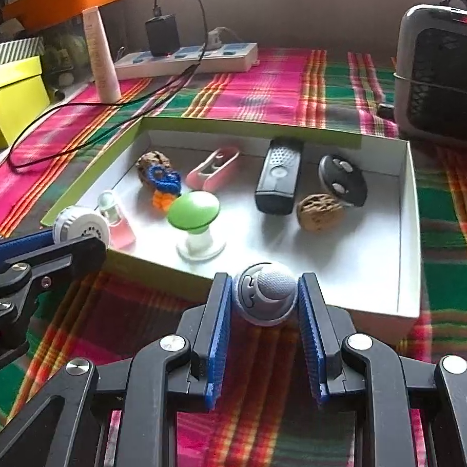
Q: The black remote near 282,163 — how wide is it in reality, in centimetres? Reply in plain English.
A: For the black remote near 282,163, the width is 2.7 centimetres.
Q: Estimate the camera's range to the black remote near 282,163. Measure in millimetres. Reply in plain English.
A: Along the camera's viewing axis, the black remote near 282,163 is 228 millimetres out.
